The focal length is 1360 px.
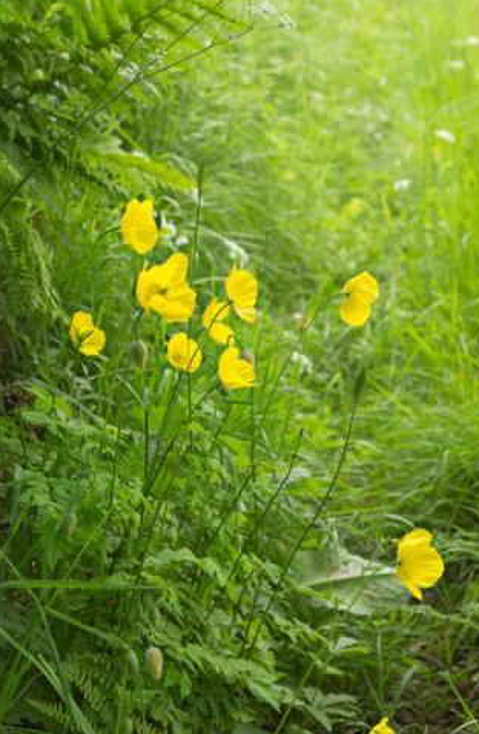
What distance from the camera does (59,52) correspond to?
179cm

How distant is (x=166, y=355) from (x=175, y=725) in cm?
49

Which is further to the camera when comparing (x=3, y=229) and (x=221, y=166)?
(x=221, y=166)

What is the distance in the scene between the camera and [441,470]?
2.01 m

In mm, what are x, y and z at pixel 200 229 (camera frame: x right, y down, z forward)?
(-61, -213, 2118)

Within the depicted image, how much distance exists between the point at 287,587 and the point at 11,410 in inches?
16.7

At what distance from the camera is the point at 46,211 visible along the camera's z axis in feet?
5.92

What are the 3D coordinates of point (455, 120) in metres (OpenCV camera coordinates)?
(0.40, -0.46, 2.56)

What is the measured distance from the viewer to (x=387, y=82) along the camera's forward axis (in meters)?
2.64

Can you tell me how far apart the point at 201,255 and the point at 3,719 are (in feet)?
2.76

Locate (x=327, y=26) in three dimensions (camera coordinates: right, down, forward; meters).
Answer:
(0.16, -0.62, 2.48)

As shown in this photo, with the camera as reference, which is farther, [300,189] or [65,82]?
[300,189]

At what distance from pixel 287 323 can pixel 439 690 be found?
65 centimetres

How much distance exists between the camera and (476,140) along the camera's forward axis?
8.14 feet

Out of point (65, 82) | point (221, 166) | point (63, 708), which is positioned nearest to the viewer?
point (63, 708)

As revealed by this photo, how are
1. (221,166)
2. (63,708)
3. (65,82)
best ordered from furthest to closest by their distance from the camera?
(221,166)
(65,82)
(63,708)

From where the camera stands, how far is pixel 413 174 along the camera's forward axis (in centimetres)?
251

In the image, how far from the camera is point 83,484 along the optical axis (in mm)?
1546

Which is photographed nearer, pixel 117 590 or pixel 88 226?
pixel 117 590

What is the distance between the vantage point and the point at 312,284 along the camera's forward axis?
2.30m

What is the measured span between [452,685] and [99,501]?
58 centimetres

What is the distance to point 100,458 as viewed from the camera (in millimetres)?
1621

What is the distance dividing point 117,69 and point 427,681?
900 mm
